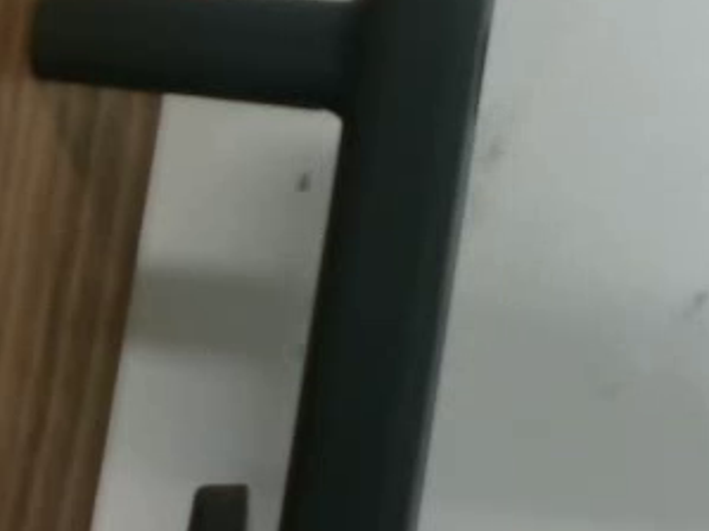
Is the spot at pixel (501, 408) or is the spot at pixel (219, 48) the farther one from the camera? the spot at pixel (501, 408)
whats closer to the camera the spot at pixel (401, 378) or the spot at pixel (639, 257) the spot at pixel (401, 378)
Distance of the spot at pixel (636, 167) from the lens? approximately 234 mm
How far does the spot at pixel (529, 207) lie from the point of view of this shot? approximately 236 mm
What's the as-the-crow-flies distance from the spot at pixel (529, 207) to the spot at pixel (219, 48)? approximately 86 mm
